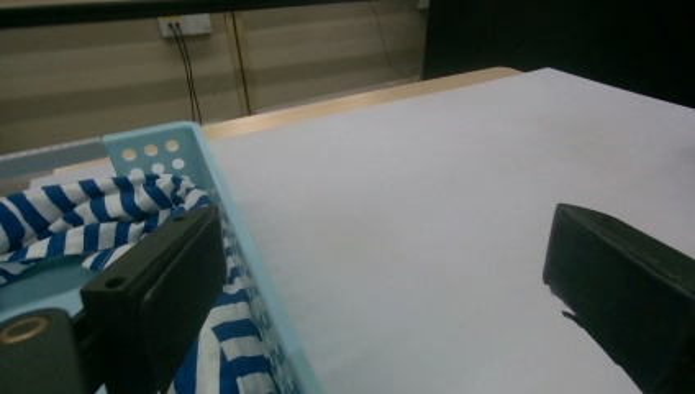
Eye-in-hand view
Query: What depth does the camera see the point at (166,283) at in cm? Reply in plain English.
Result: The camera depth at the point at (166,283) is 6.8cm.
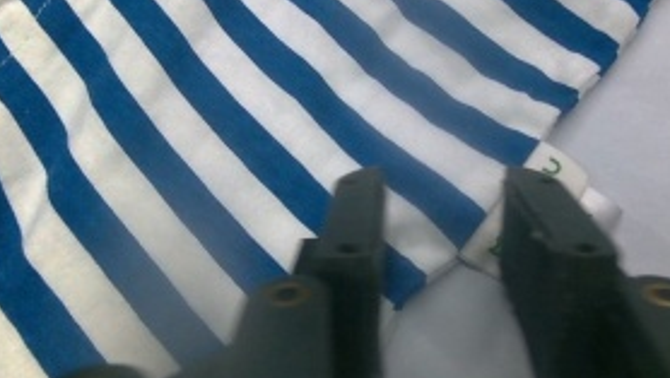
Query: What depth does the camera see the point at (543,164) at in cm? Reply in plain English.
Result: The camera depth at the point at (543,164) is 9.6cm.
